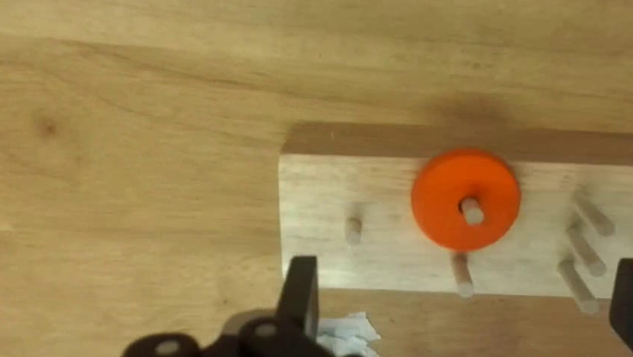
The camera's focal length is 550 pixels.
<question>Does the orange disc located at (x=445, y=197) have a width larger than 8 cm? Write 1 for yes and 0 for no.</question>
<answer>0</answer>
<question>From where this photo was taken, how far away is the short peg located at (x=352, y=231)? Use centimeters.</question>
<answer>The short peg located at (x=352, y=231) lies at roughly 20.1 cm from the camera.</answer>
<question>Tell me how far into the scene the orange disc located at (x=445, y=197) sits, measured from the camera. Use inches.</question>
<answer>In this image, the depth of the orange disc located at (x=445, y=197) is roughly 7.3 in.</answer>
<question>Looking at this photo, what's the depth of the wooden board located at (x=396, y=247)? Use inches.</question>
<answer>The distance from the camera to the wooden board located at (x=396, y=247) is 8.2 in.</answer>
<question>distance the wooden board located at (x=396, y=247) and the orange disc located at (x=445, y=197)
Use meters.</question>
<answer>The distance separating the wooden board located at (x=396, y=247) and the orange disc located at (x=445, y=197) is roughly 0.033 m.</answer>
